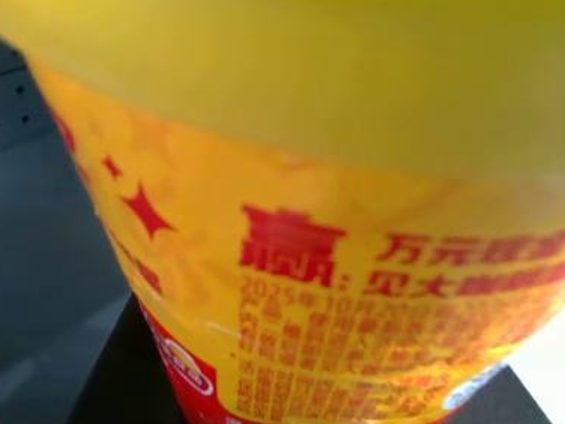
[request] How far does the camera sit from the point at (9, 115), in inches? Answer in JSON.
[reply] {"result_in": 12.2}
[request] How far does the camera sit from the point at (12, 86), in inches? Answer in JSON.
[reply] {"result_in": 11.9}
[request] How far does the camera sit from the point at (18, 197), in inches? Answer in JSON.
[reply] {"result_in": 11.7}
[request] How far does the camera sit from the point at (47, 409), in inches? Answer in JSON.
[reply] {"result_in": 8.5}
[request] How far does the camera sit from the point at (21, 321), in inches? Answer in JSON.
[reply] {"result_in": 9.5}
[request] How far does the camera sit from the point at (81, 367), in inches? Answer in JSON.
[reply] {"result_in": 9.2}
